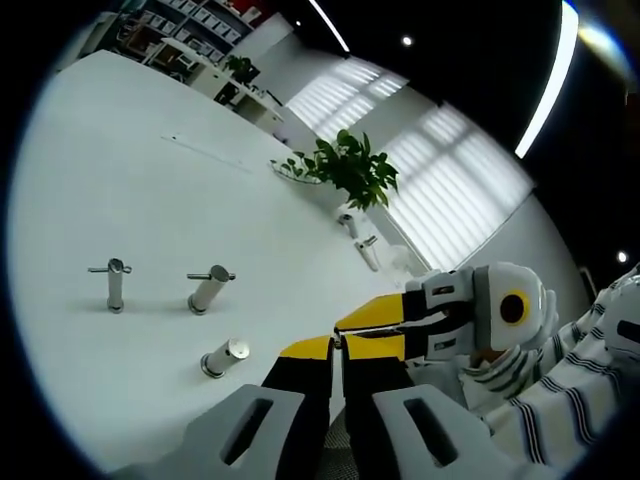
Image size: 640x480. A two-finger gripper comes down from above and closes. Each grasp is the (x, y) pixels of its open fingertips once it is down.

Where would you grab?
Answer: [[208, 334], [241, 379]]

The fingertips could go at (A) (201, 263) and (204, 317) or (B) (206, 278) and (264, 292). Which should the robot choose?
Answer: A

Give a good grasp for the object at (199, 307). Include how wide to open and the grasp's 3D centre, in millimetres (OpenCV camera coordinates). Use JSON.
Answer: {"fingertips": [[178, 276], [229, 298]], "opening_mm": 59, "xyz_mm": [-128, 43, 178]}

